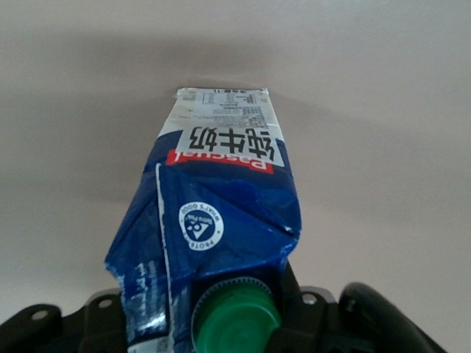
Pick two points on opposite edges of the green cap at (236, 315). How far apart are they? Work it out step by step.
True size ≈ 2.6 cm
Opposite edges: (193, 315), (278, 315)
Size in the image = 278 - 193 = 85 px
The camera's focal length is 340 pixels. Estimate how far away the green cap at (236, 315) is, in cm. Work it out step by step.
Depth = focal length × true size / size in the image = 340 × 2.6 / 85 = 10.4 cm
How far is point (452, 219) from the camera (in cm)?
31.8
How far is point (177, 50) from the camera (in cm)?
27.2
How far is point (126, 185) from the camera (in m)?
0.31
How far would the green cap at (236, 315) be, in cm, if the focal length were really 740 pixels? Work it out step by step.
Depth = focal length × true size / size in the image = 740 × 2.6 / 85 = 22.6 cm
